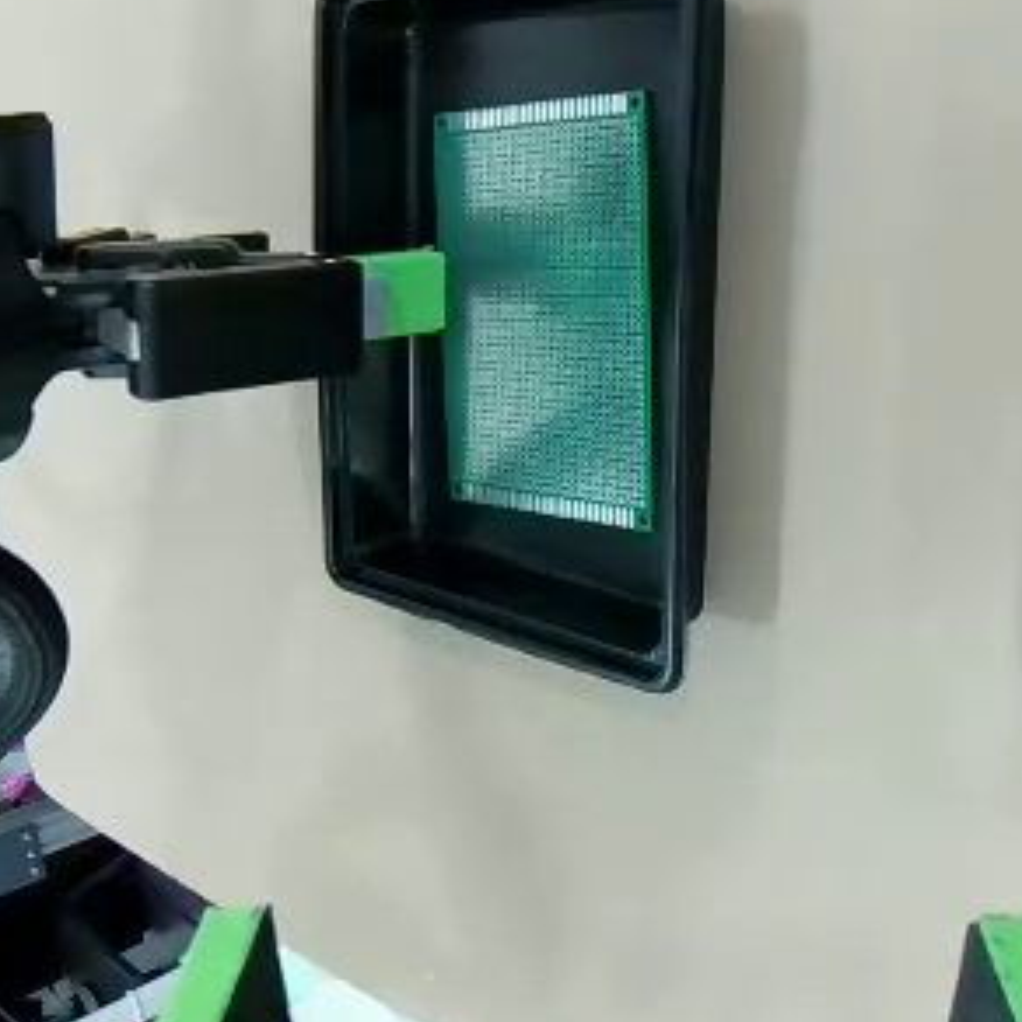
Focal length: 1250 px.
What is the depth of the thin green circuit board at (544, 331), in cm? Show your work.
Physical size ≈ 12.0 cm
Edges: (539, 101), (549, 514)
Size in the image = √((549 - 539)² + (514 - 101)²) = 413 px
Distance = focal length · physical size / size in the image = 1250 · 12.0 / 413 = 36.3 cm
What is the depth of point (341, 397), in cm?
37.8
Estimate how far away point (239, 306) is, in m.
0.281
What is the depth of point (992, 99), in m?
0.255
